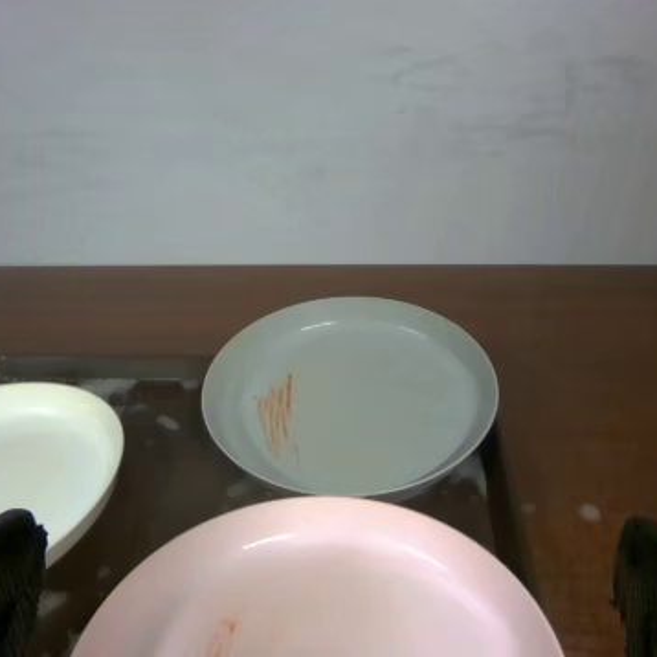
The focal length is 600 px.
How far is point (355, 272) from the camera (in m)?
0.62
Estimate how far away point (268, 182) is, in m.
0.60
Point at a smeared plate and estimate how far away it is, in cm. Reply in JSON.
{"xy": [353, 382], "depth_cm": 41.6}
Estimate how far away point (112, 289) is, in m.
0.61
